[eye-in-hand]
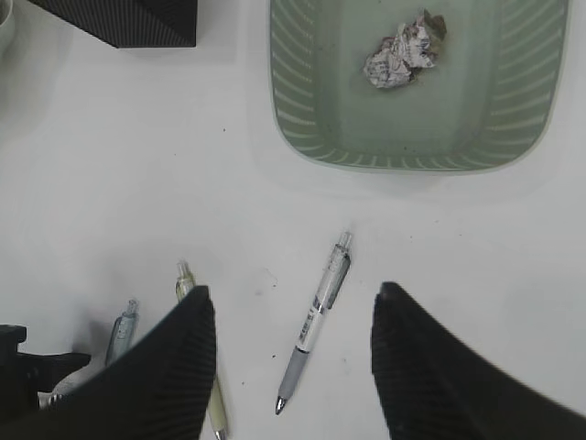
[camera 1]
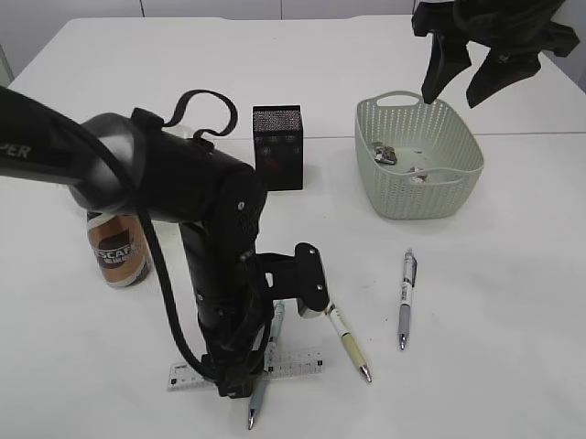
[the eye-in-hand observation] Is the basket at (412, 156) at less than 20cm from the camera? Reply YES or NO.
NO
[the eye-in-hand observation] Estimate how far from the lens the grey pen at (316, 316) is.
The grey pen at (316, 316) sits about 33.8cm away.
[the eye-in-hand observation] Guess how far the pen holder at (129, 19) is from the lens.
Close to 29.5cm.
